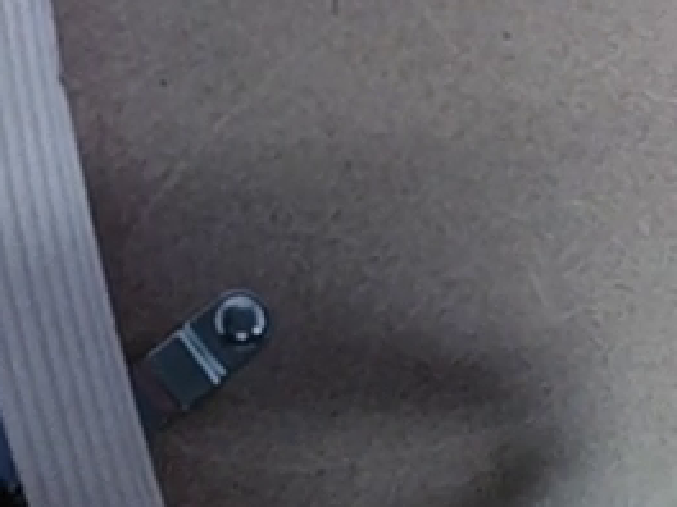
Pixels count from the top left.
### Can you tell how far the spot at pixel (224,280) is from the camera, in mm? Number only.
110

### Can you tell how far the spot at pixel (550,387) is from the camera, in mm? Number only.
124

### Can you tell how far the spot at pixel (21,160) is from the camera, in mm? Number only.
95

